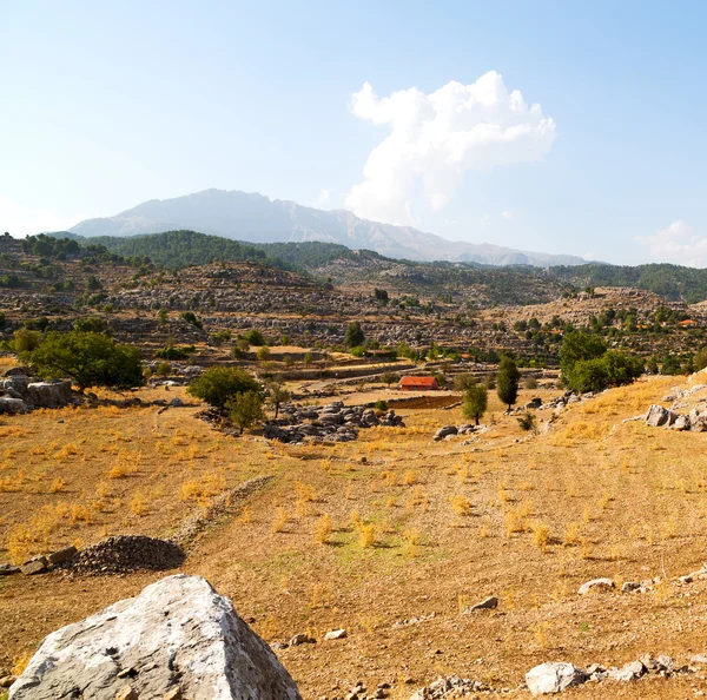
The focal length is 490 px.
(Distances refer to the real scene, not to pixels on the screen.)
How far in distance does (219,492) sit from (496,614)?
614 inches

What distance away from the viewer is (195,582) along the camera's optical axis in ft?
23.0

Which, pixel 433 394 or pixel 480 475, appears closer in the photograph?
pixel 480 475

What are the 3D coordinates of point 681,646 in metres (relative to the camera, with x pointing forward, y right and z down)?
(8.45, 5.66, 5.11)

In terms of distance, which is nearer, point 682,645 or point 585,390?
point 682,645

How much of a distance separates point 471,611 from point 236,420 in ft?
97.1

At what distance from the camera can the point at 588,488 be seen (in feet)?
71.7

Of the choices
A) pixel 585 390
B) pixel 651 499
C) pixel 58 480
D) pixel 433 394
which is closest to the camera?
pixel 651 499

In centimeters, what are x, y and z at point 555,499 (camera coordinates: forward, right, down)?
(2084, 861, 635)

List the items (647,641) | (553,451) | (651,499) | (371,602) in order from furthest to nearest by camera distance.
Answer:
1. (553,451)
2. (651,499)
3. (371,602)
4. (647,641)

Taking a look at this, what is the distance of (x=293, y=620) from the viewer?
12242 mm

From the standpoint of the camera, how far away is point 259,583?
14.4m

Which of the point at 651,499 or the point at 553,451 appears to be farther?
the point at 553,451

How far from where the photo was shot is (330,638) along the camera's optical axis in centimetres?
1099

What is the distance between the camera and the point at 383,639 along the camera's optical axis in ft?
35.0

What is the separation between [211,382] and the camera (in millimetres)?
43125

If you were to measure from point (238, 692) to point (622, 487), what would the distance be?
820 inches

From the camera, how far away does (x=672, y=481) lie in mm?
20875

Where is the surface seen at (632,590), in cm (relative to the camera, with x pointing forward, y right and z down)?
(1143, 651, 563)

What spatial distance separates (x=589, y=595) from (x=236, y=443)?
26533 mm

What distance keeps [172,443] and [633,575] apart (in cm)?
2815

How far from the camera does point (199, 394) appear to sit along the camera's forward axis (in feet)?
141

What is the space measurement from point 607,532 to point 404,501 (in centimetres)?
858
